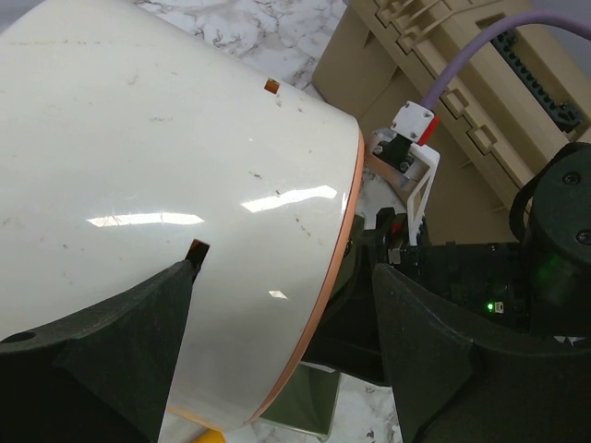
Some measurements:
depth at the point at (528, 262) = 181 mm.
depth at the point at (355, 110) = 523 mm.
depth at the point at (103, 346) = 81 mm.
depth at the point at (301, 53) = 585 mm.
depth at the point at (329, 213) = 172 mm.
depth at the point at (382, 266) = 138 mm.
